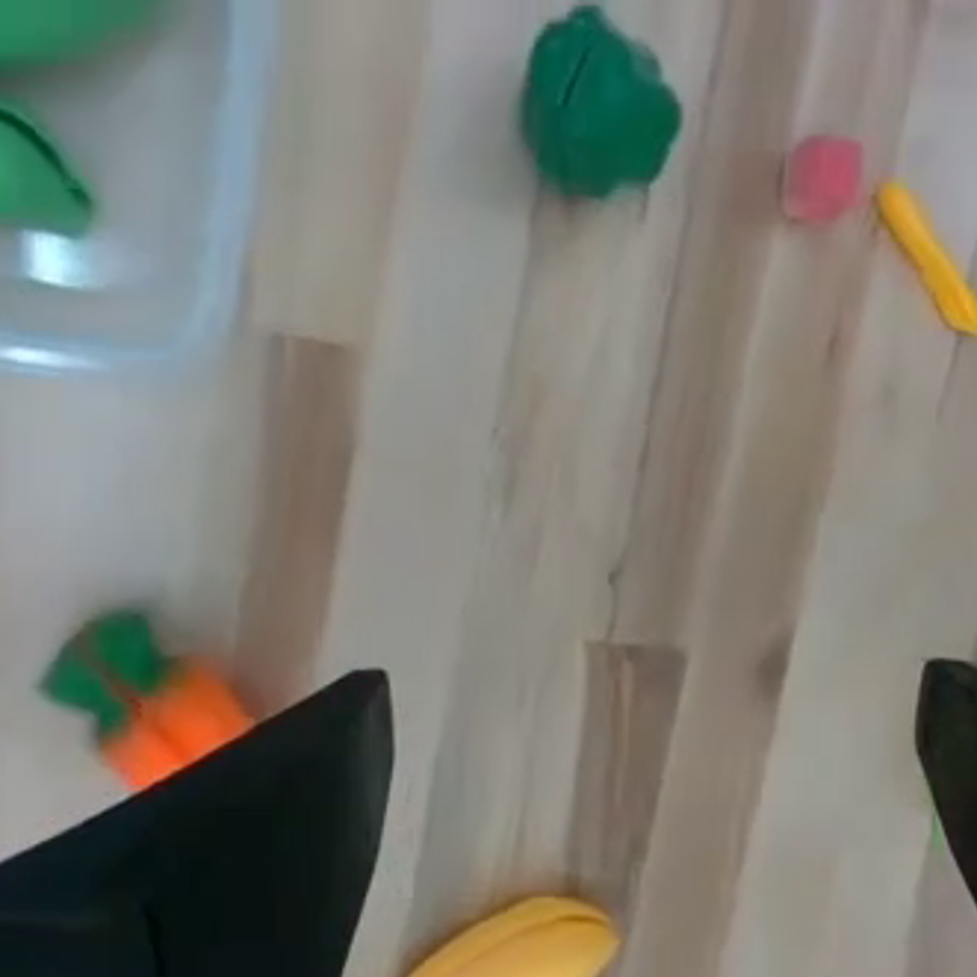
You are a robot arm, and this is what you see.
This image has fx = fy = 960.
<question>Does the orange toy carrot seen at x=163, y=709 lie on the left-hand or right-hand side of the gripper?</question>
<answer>Left</answer>
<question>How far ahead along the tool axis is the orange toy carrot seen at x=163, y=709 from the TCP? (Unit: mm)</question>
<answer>About 140 mm</answer>
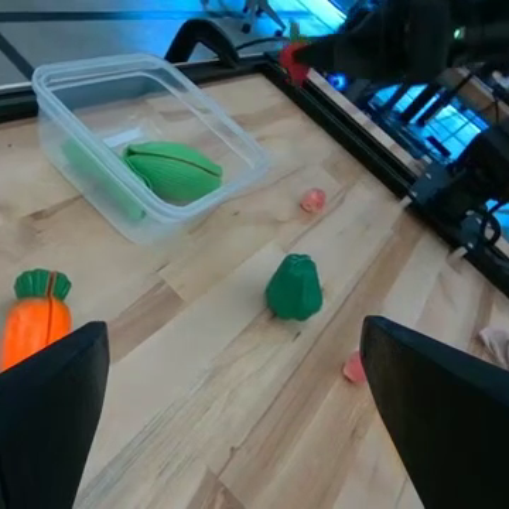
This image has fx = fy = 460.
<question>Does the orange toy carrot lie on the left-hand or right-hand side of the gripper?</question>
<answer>Left</answer>
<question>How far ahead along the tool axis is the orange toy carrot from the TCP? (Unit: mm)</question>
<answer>About 135 mm</answer>
